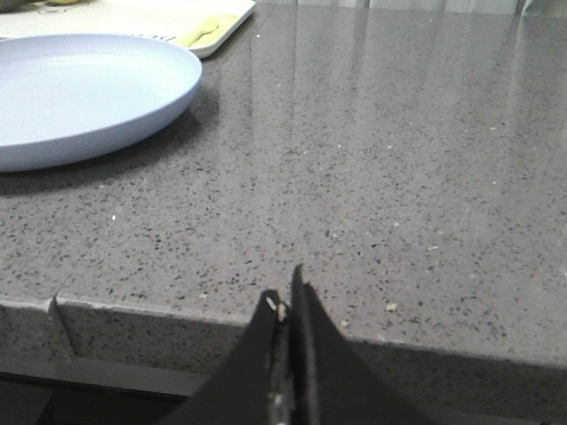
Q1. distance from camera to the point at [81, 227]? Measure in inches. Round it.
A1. Close to 9 in.

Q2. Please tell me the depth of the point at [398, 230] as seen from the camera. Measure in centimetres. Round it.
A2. Depth: 22 cm.

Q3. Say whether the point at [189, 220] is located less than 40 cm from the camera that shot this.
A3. yes

